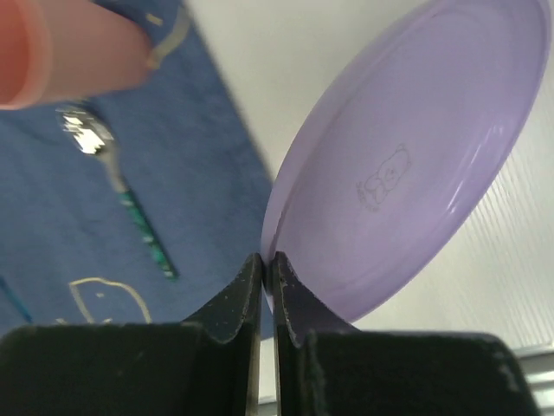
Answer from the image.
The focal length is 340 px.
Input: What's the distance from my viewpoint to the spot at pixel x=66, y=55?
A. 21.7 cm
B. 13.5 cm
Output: A
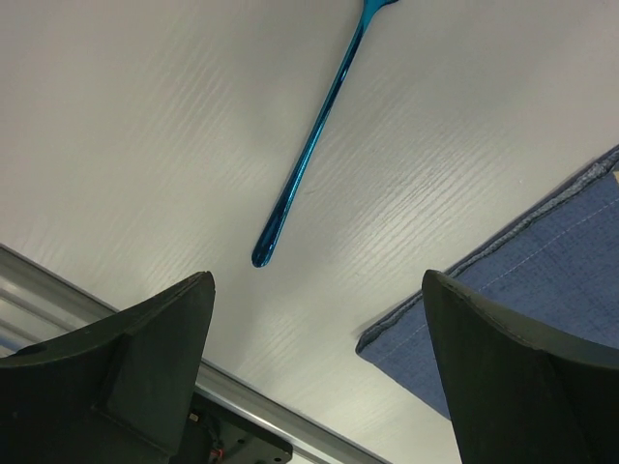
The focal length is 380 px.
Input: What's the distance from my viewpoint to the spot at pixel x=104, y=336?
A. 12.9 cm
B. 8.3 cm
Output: B
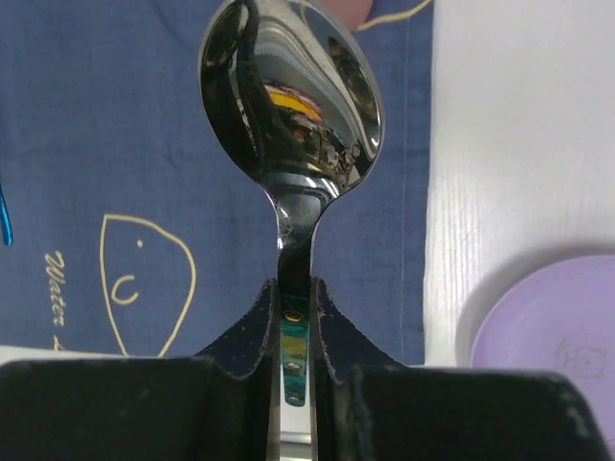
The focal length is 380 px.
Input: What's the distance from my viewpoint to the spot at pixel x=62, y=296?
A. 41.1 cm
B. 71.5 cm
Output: A
